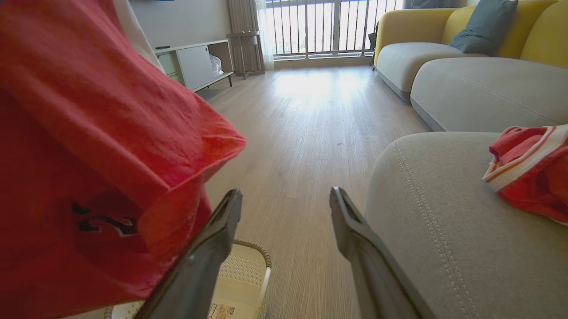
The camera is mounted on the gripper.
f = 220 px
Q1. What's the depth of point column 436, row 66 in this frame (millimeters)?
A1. 1199 mm

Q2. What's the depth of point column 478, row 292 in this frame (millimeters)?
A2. 198 mm

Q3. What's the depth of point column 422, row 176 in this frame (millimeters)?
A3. 351 mm

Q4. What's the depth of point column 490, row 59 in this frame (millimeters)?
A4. 1109 mm

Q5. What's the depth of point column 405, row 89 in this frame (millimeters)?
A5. 1578 mm

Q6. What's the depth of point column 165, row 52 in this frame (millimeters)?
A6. 1503 mm

